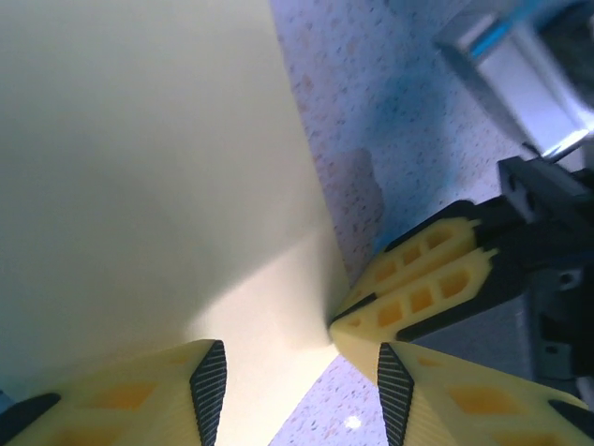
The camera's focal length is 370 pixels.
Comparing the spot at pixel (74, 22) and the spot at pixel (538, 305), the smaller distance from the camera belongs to the spot at pixel (74, 22).
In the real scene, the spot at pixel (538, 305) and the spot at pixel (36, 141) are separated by 0.124 metres, point to point.
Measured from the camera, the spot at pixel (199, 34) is 0.086 metres away.
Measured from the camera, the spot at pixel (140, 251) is 0.085 metres away.
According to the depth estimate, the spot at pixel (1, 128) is 0.064 metres from the camera.
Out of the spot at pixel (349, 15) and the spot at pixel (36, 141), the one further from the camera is the spot at pixel (349, 15).
